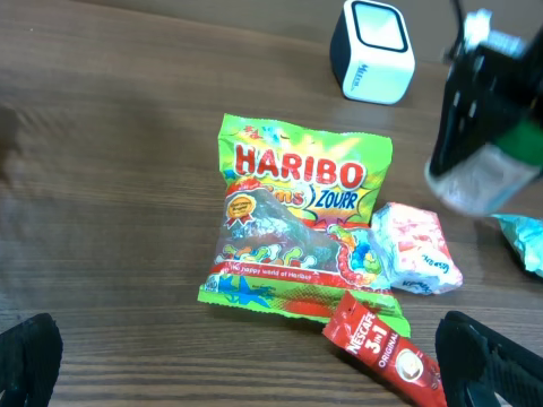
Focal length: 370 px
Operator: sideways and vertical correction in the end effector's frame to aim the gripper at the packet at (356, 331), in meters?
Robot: right 0.066 m, down 0.098 m
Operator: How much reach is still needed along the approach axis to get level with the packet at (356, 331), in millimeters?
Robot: 98 mm
